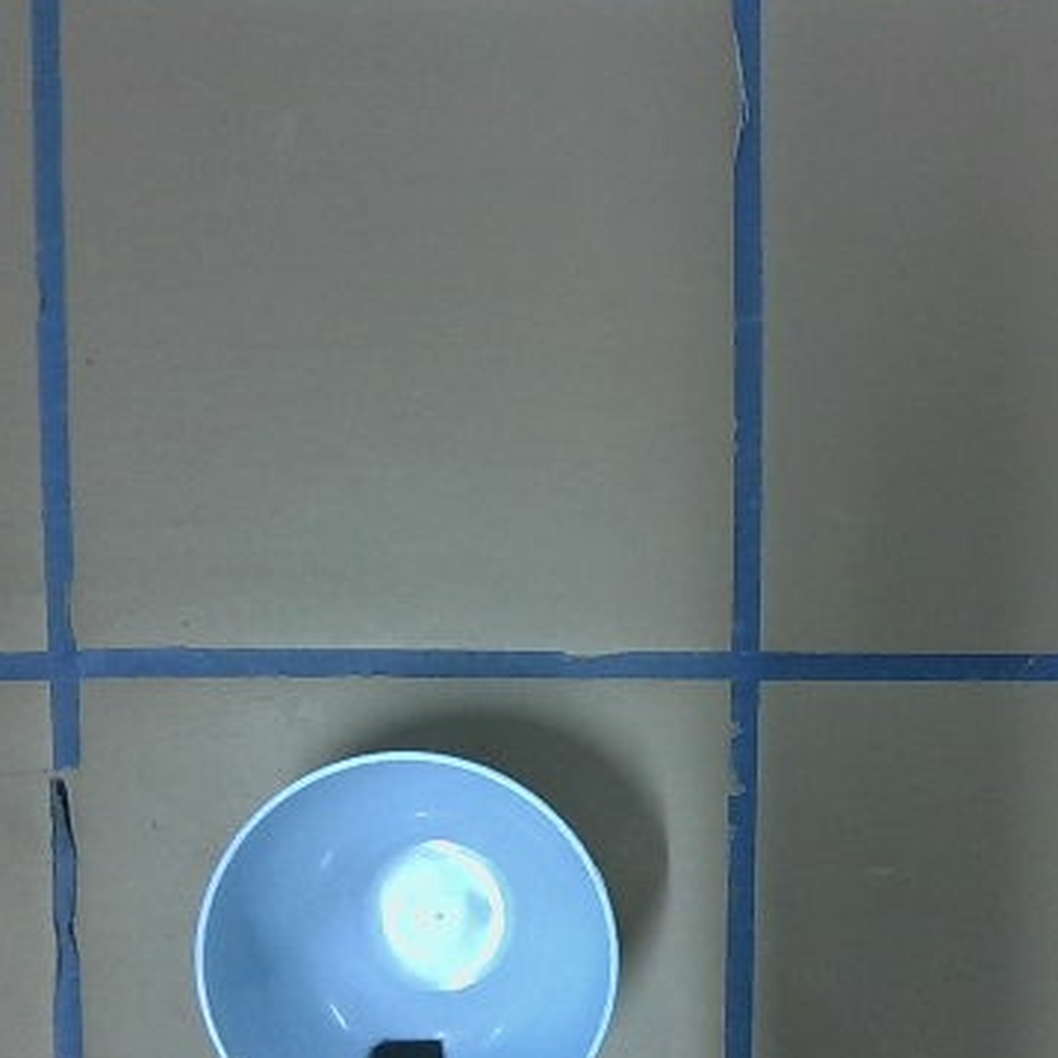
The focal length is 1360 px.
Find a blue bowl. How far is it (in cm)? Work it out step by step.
Pixel: (399, 900)
Opposite edges: (200, 927), (618, 978)
Size in pixels = sqrt((618 - 200)**2 + (978 - 927)**2) = 421 px
Actual size ~ 13.9 cm
Distance = focal length * actual size / size in pixels = 1360 * 13.9 / 421 = 44.9 cm
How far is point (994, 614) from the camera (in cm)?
48.7
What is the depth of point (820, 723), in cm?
49.1
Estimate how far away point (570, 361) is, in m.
0.480
